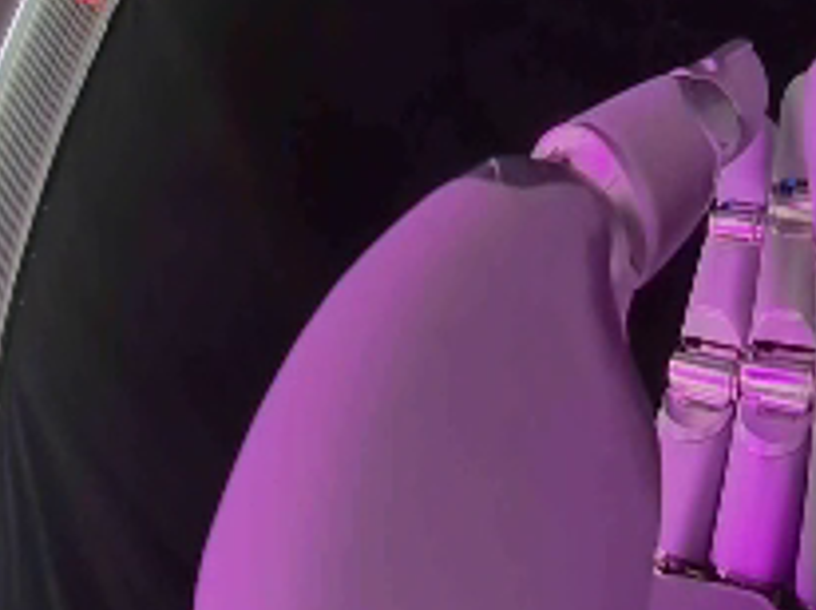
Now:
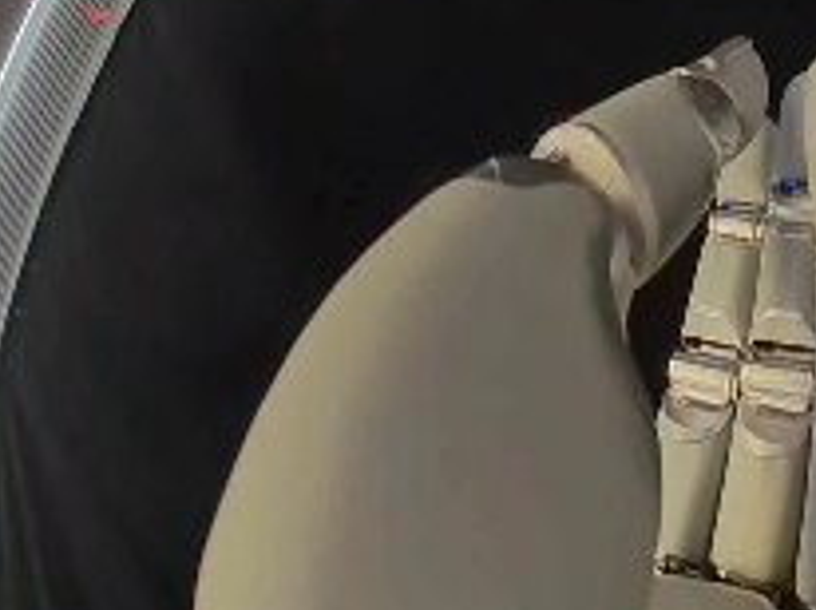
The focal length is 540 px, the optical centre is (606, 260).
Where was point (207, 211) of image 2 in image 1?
[206, 189]
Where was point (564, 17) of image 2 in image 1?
out of view
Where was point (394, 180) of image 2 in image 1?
[392, 146]
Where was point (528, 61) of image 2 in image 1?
[524, 22]
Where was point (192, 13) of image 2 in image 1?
out of view
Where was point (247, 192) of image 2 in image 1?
[245, 166]
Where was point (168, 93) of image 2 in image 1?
[163, 74]
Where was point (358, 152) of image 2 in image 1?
[355, 120]
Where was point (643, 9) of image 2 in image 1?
out of view
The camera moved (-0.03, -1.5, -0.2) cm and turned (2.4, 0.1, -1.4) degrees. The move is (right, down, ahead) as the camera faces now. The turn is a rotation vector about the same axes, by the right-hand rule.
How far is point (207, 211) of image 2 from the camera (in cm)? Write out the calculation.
In image 1: (206, 189)
Lens distortion: too large to triangulate
Depth by eye: about 73.2 cm
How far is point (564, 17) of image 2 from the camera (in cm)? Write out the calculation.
In image 1: out of view, so can't triangulate
Depth by eye: about 72.7 cm
